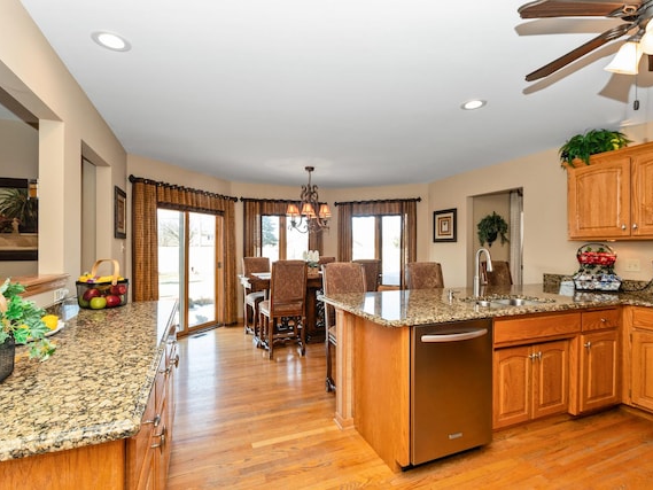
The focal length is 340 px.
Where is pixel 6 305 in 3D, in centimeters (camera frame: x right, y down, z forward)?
(-84, 16, 88)

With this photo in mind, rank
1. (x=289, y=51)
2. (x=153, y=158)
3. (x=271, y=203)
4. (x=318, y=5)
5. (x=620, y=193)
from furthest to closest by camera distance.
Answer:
(x=271, y=203) > (x=153, y=158) > (x=620, y=193) > (x=289, y=51) > (x=318, y=5)

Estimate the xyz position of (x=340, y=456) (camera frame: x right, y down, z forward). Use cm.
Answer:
(9, 130, 207)

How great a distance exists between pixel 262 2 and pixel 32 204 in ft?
8.46

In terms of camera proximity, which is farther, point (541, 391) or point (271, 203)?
point (271, 203)

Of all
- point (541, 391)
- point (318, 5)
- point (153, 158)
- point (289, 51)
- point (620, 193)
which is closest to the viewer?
point (318, 5)

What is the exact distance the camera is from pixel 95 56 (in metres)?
1.99

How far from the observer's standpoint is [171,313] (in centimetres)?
195

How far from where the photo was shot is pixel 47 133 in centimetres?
204

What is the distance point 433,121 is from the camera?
3025mm

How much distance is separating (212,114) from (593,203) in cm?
347

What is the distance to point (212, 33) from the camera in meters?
1.77

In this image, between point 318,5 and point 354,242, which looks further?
point 354,242

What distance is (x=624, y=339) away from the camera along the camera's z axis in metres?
2.59

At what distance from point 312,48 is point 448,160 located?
298cm

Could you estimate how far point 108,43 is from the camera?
185cm

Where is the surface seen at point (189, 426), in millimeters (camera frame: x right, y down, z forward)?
(-973, 1293, 2397)

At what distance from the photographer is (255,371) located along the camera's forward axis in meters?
3.45

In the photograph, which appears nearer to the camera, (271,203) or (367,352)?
(367,352)

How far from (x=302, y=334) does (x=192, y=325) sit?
2046 millimetres

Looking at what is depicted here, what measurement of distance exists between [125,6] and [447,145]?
3145 mm

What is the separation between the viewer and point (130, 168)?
4091 mm

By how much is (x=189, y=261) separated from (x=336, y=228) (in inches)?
107
